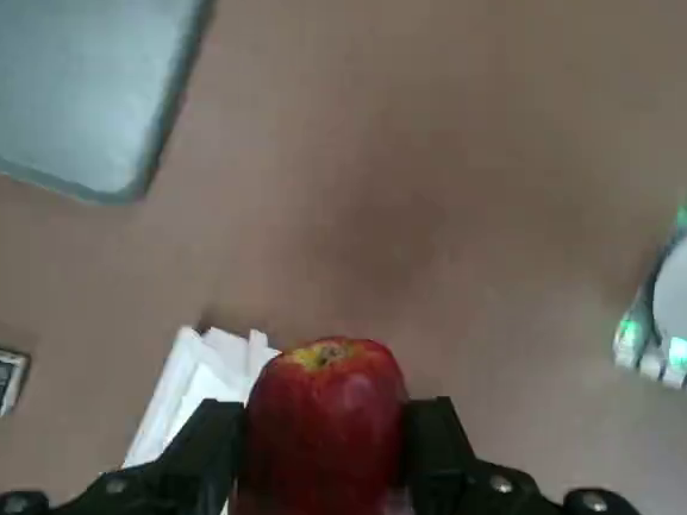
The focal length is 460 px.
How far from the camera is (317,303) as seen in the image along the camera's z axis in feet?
1.44

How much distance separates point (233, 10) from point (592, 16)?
32.8 cm

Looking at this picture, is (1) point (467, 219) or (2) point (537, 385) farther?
(2) point (537, 385)

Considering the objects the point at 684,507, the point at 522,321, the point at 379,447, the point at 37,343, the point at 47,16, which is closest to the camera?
the point at 379,447

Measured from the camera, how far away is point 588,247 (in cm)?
47.7

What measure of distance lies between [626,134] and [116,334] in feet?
1.74

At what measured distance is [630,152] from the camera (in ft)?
1.52

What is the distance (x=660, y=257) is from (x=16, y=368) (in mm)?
640

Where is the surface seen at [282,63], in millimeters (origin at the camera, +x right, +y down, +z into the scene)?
(-51, -163, 391)

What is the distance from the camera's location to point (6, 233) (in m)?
0.38

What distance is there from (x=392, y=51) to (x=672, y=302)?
1.333ft

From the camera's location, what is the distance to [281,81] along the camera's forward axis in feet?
1.29

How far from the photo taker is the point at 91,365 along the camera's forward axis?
415 millimetres

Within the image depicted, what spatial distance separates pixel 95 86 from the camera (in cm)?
37.0

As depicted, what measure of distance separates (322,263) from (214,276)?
0.10 m

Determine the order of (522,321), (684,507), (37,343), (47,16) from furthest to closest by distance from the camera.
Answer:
(684,507)
(522,321)
(37,343)
(47,16)

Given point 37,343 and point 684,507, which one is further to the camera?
point 684,507

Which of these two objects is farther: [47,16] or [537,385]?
[537,385]

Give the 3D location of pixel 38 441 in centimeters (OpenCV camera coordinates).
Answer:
(-27.8, 16.9, 42.1)

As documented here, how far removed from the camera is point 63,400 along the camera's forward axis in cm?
41.6

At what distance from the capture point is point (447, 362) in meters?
0.47

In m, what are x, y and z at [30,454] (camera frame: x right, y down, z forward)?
(-0.286, 0.181, 0.422)

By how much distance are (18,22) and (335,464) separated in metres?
0.41
